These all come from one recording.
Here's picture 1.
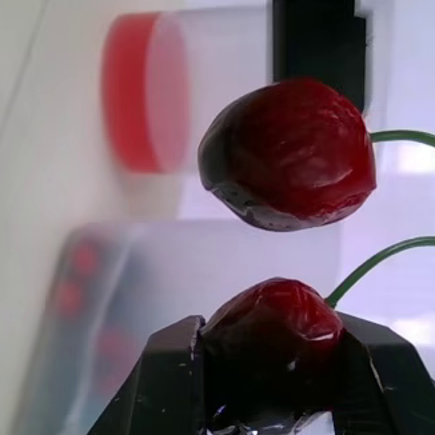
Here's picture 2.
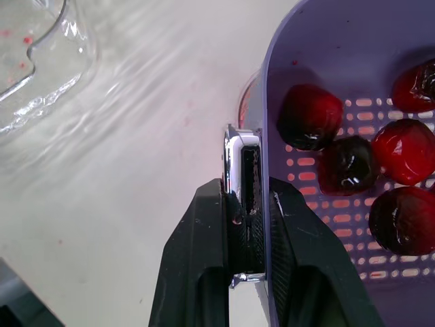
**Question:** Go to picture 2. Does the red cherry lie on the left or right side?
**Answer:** Right

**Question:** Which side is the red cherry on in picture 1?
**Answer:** Right

